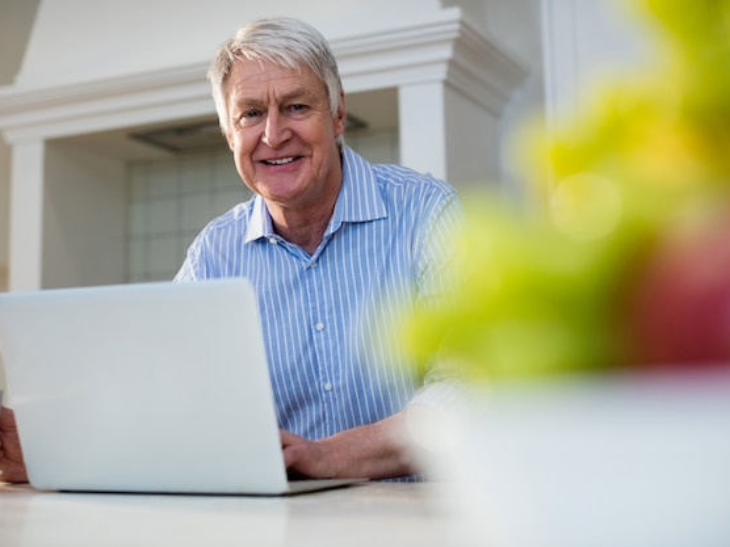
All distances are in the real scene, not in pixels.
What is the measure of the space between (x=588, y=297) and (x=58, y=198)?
8.99 feet

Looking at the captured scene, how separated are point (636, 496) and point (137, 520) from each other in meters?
0.53

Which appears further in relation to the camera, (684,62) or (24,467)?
(24,467)

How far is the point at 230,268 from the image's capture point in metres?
1.67

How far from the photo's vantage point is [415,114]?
228 centimetres

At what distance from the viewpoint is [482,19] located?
262 centimetres

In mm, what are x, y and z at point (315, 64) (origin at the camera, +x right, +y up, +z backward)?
(-79, 333, -1598)

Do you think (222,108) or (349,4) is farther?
(349,4)

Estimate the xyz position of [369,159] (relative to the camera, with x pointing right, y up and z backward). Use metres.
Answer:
(0.01, 0.32, -2.78)

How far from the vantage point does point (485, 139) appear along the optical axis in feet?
8.20

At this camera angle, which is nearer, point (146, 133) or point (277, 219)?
point (277, 219)

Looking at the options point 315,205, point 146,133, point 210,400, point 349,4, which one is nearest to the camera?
point 210,400

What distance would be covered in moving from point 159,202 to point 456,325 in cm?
290

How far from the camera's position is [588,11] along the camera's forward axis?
2181 mm

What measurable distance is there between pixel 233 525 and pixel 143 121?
2.08 meters

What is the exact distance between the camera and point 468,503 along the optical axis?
0.35m

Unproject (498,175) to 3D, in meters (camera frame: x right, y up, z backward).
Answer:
(0.34, 0.25, -2.58)

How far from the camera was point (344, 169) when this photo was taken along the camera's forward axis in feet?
5.52

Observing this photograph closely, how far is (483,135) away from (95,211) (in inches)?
48.9

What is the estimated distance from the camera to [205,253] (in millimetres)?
1683

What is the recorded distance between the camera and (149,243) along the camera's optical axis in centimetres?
312

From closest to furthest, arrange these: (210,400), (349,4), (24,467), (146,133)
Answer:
(210,400)
(24,467)
(349,4)
(146,133)

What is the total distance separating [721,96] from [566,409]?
10 cm
